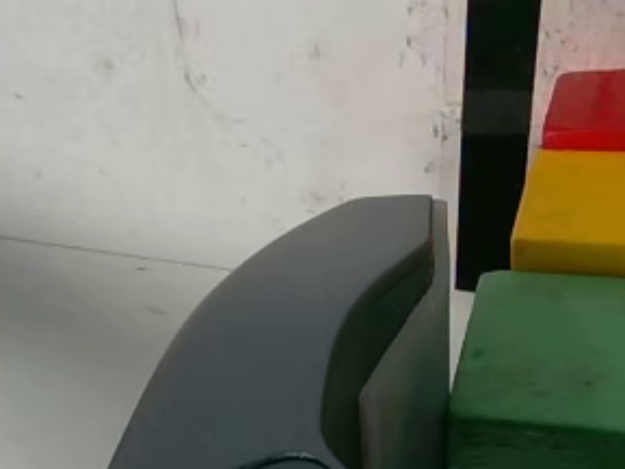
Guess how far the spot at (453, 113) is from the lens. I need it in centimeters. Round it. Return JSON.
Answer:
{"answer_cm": 22}
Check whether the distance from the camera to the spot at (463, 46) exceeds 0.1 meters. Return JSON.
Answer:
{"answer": true}
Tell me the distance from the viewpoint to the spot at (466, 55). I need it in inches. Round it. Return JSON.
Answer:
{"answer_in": 8}
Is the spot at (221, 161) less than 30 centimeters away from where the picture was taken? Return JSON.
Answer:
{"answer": true}
